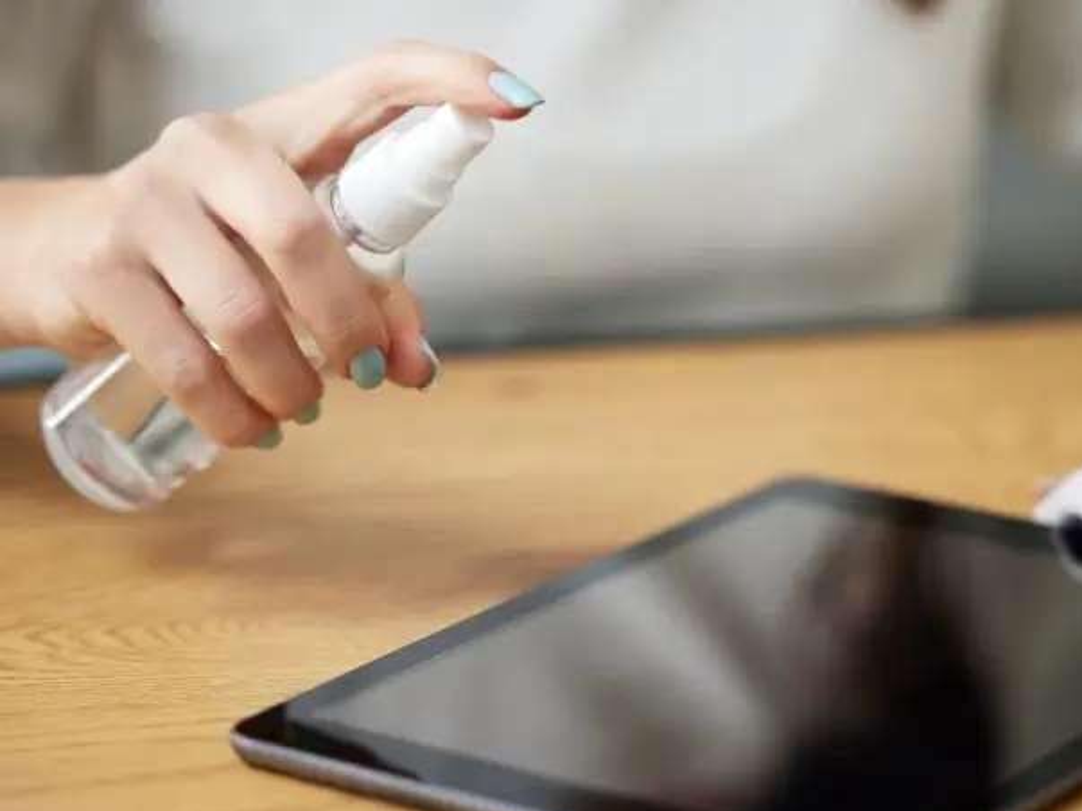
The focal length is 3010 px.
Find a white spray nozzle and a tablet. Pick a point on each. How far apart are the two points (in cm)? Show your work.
White spray nozzle: at (411, 174), depth: about 78.0 cm
Tablet: at (797, 695), depth: about 72.2 cm
Difference across the image: about 16.4 cm
Depth difference = 78.0 - 72.2 = 5.8 cm
Total distance = sqrt(difference across the image^2 + depth difference^2) = sqrt(16.4^2 + 5.8^2) = 17.4 cm
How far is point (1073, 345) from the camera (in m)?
1.084
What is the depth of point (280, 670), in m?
0.767
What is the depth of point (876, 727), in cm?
70.3
